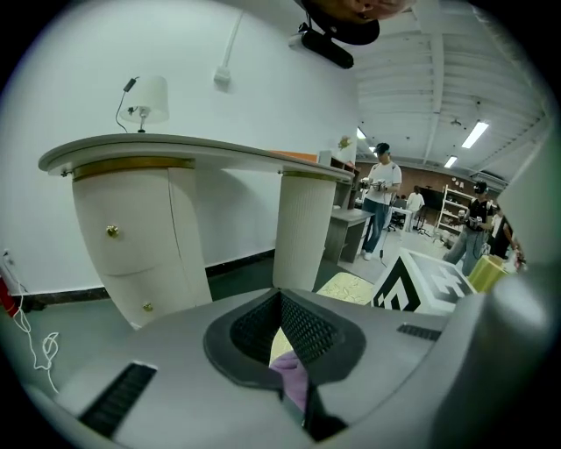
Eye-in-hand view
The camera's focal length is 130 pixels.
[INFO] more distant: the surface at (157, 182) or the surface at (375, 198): the surface at (375, 198)
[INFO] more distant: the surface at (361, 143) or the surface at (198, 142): the surface at (361, 143)
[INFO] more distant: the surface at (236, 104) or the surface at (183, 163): the surface at (236, 104)
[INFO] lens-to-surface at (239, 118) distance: 692 mm
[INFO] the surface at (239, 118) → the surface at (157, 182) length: 745 mm
